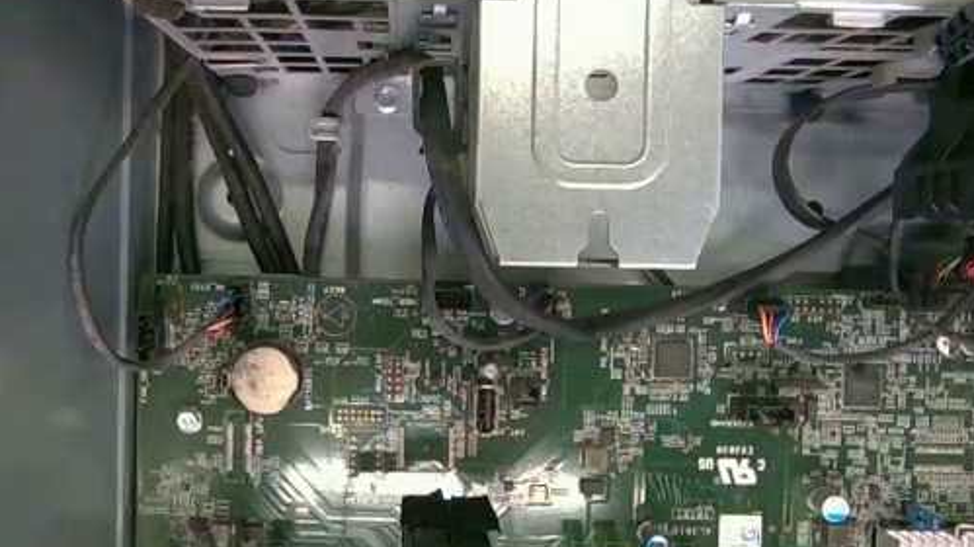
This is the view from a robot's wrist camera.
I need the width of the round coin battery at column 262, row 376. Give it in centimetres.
2.1 centimetres.
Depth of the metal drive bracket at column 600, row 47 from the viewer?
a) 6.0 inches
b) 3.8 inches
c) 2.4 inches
a)
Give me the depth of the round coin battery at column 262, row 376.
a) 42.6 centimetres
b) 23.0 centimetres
b)
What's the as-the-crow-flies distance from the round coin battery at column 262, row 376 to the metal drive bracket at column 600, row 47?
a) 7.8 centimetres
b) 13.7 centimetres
b)
